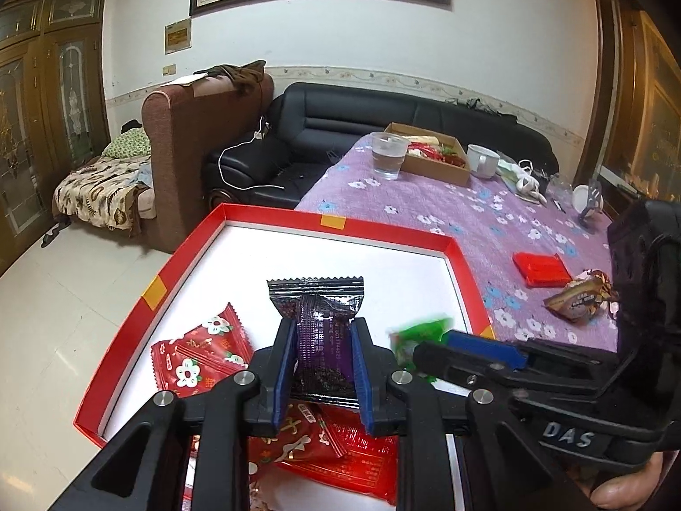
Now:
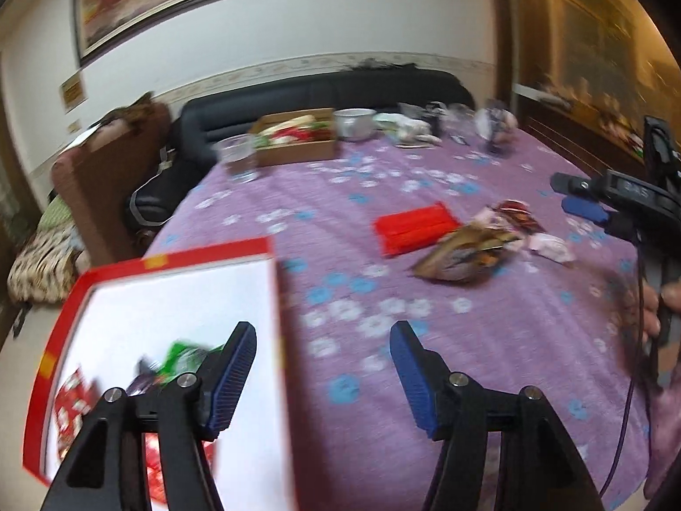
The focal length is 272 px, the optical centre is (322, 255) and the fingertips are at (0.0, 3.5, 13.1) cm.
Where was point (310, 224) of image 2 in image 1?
[463, 238]
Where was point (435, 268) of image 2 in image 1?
[563, 304]
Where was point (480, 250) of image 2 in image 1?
[594, 300]
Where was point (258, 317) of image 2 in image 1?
[444, 306]
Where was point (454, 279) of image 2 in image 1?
[570, 317]
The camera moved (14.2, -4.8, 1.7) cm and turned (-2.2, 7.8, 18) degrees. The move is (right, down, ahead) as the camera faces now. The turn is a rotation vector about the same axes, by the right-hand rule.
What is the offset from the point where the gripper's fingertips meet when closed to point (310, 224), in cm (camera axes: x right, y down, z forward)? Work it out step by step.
Match in image 1: (463, 238)
Lens distortion: too large to triangulate
Depth by eye ≈ 33.4 cm
Right of the camera = (x − centre x) × depth / focal length = (310 − 322) × 33.4 / 272 = -1.5 cm
Down from the camera = (y − centre y) × depth / focal length = (224 − 255) × 33.4 / 272 = -3.8 cm
Offset = (right, down, depth) − fingertips = (-1.5, -3.8, 33.4) − (0.0, 3.5, 13.1) = (-1.5, -7.3, 20.3) cm
Between the fingers? no
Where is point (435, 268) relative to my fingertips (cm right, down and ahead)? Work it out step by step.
Match in image 1: (563, 304)
Lens distortion: too large to triangulate
Depth by eye ≈ 22.9 cm
Right of the camera ≈ 10.1 cm
Down from the camera ≈ 1.2 cm
Offset = (right, down, depth) − fingertips = (10.1, 1.2, 22.9) − (0.0, 3.5, 13.1) = (10.1, -2.3, 9.8) cm
Between the fingers? no
